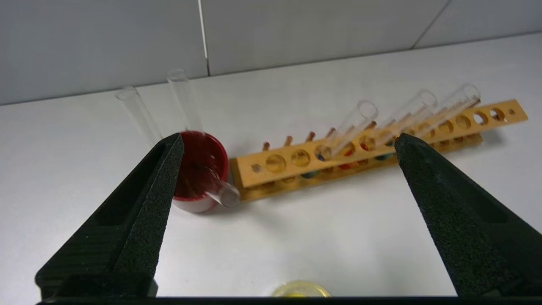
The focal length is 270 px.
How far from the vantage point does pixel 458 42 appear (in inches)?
21.63

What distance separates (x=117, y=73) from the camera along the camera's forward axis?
397 millimetres

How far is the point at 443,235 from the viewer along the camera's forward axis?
87mm

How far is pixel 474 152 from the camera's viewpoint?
0.448 m

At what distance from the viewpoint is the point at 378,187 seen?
403 millimetres

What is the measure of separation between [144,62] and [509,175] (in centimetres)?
59.6

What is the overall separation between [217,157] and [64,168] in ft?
0.730

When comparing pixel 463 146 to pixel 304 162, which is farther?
pixel 463 146

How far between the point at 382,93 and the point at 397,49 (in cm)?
11.8

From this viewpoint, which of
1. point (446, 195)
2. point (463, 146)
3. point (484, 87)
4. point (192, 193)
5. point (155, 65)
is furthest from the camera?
point (484, 87)

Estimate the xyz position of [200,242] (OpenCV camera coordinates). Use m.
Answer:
(-0.086, 0.117, 0.347)

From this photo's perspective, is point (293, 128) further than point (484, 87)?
No

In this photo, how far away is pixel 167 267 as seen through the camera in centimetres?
33.2

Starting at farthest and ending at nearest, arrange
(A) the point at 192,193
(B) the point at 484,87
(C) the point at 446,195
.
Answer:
(B) the point at 484,87 > (A) the point at 192,193 > (C) the point at 446,195

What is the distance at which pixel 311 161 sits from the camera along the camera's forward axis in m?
0.314

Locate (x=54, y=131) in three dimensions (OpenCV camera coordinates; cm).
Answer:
(-30.5, -2.6, 38.6)

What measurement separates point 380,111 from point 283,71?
178 mm

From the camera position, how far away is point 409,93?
0.484 meters

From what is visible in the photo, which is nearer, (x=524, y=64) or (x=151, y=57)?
(x=151, y=57)

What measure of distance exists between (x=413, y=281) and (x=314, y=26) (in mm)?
384

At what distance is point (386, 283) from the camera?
350 mm

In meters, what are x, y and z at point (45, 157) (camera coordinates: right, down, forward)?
(-0.305, 0.010, 0.370)

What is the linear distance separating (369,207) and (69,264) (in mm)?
383
